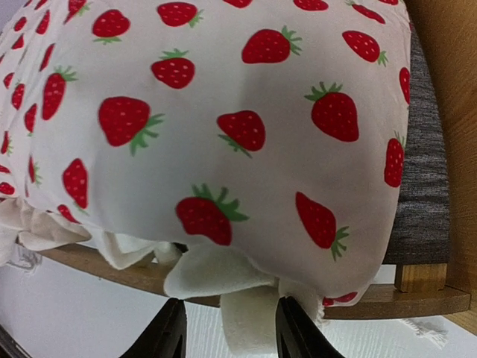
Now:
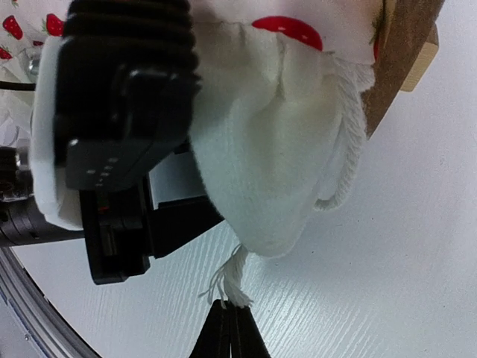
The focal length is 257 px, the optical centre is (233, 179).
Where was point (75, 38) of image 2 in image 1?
moved
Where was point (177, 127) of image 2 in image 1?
moved
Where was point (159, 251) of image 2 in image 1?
moved
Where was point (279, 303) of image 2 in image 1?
out of view
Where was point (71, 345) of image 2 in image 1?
out of view
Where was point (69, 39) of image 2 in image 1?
moved
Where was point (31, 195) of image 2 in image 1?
out of view
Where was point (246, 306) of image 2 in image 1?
on the gripper
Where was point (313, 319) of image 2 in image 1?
out of view
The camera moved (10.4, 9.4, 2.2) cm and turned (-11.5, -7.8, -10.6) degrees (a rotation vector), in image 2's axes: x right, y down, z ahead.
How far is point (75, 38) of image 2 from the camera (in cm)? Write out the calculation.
Same point in image 1: it moved, so can't triangulate
Estimated depth ≈ 3.1 cm
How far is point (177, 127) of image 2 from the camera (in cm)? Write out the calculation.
Same point in image 1: it moved, so can't triangulate
Estimated depth ≈ 4.1 cm
